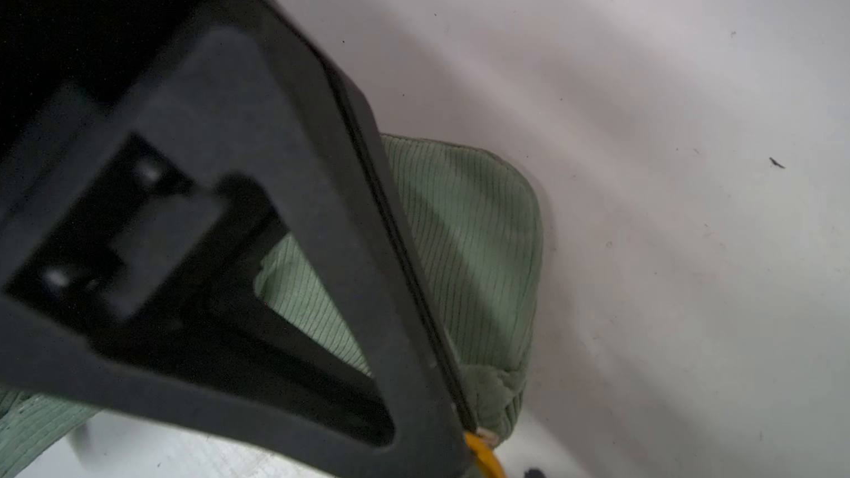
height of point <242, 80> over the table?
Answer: Measured up from the table, point <242, 80> is at 16.5cm.
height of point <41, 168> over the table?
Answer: Point <41, 168> is 15.8cm above the table.
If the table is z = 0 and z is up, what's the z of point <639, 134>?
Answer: Point <639, 134> is 0.0cm above the table.
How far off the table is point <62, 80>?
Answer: Relative to the table, the height of point <62, 80> is 16.5cm.
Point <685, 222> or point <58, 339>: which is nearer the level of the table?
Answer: Of point <685, 222> and point <58, 339>, point <685, 222> is lower.
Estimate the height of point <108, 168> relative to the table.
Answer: Relative to the table, the height of point <108, 168> is 15.8cm.
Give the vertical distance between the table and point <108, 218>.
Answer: Relative to the table, the height of point <108, 218> is 15.2cm.
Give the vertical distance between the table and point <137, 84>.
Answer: Point <137, 84> is 16.3cm above the table.
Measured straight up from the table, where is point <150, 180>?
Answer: Point <150, 180> is 15.5cm above the table.
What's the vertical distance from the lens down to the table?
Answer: The lens's height over the table is 20.4cm.
